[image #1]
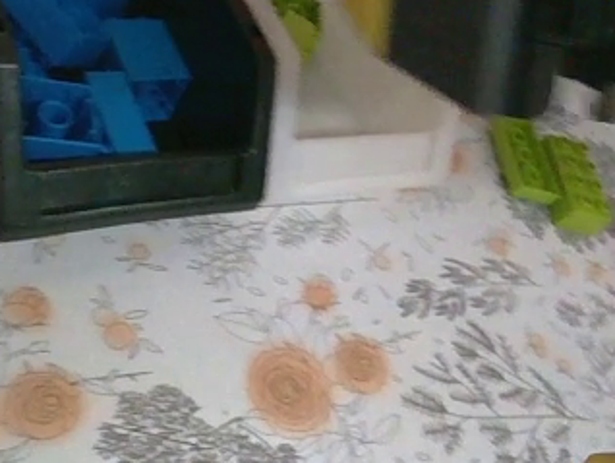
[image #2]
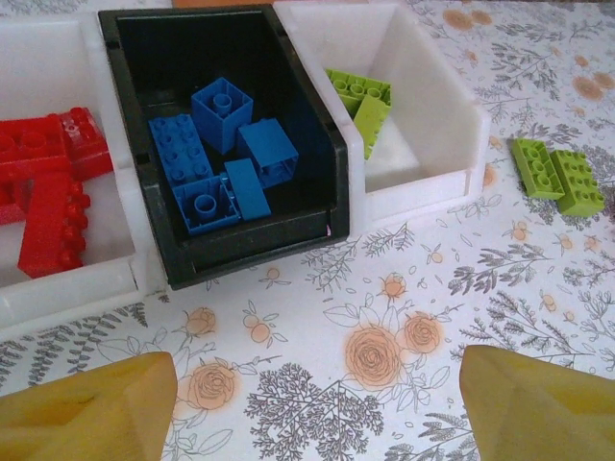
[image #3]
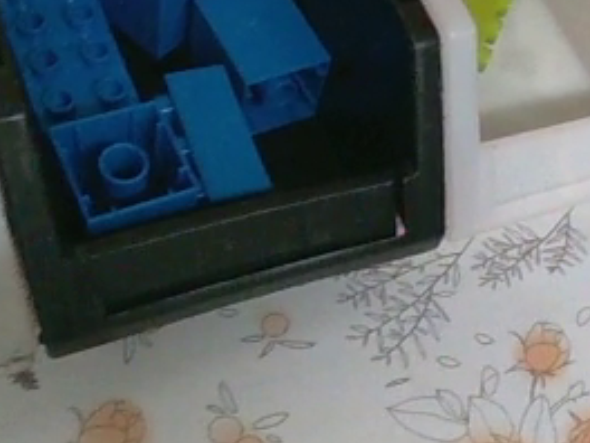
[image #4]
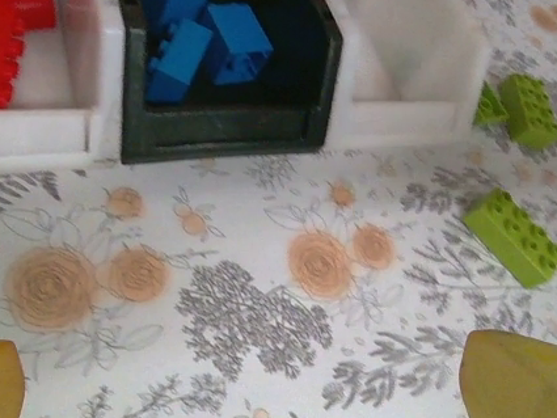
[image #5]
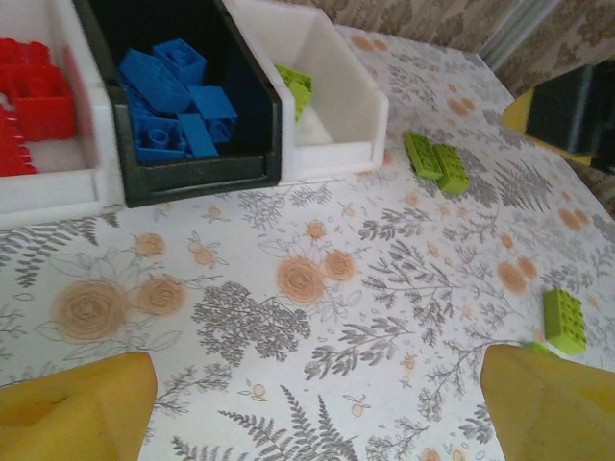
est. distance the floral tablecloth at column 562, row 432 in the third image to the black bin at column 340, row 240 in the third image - 9.7 centimetres
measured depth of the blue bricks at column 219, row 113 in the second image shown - 27.4 centimetres
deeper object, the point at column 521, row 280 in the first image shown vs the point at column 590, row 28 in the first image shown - The point at column 521, row 280 in the first image shown
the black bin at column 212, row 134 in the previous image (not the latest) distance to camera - 26.7 centimetres
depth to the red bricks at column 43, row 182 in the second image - 22.8 centimetres
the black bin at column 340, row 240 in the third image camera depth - 25.6 centimetres
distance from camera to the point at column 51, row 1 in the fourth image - 27.5 centimetres
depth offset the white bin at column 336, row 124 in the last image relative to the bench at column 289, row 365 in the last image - 14.1 centimetres
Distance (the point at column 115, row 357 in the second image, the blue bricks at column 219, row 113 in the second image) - 17.7 centimetres
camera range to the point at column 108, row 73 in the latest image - 23.1 centimetres
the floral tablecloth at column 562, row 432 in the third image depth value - 27.2 centimetres
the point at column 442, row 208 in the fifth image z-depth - 43.3 centimetres
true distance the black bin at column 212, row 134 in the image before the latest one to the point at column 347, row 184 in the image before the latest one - 11.0 centimetres
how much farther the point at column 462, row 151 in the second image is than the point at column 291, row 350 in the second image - 4.5 centimetres
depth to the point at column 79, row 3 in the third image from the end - 29.3 centimetres
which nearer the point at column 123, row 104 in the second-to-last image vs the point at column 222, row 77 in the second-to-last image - The point at column 123, row 104 in the second-to-last image
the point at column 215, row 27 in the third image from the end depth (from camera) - 28.8 centimetres
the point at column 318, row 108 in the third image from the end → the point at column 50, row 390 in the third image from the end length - 12.7 centimetres
